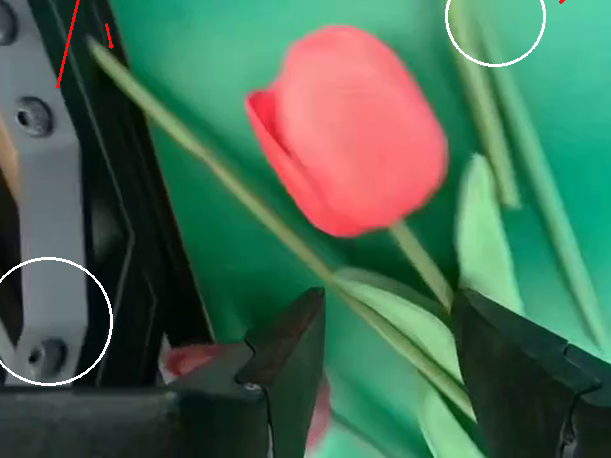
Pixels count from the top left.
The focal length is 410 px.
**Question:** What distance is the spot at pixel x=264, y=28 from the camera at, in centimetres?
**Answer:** 11.3

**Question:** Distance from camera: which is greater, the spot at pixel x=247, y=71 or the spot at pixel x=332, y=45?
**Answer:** spot at pixel x=247, y=71

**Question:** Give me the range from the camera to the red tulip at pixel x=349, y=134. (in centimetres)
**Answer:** 9.6

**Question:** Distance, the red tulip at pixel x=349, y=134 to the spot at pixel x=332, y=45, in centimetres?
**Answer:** 2.0

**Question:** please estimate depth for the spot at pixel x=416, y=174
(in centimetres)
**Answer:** 9.7

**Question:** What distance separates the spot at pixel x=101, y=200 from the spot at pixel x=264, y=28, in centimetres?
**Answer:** 6.3

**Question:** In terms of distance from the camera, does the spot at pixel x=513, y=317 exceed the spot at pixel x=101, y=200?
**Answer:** No.

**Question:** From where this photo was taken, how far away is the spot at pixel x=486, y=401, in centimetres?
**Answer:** 7.7

